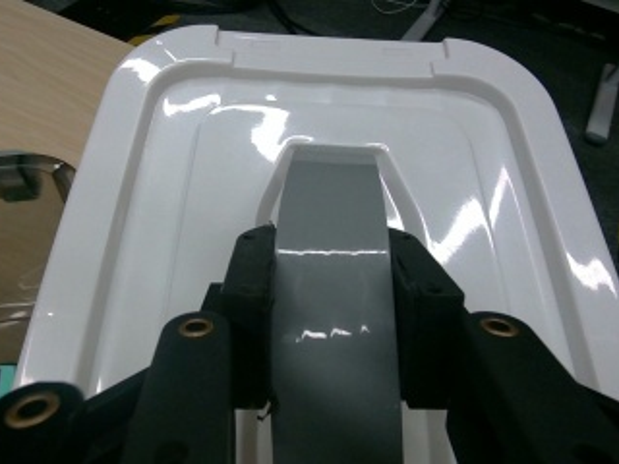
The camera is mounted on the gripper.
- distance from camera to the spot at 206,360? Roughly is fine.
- 0.06 m
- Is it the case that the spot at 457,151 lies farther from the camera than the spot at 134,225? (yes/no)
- yes
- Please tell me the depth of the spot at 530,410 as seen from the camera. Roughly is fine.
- 0.05 m
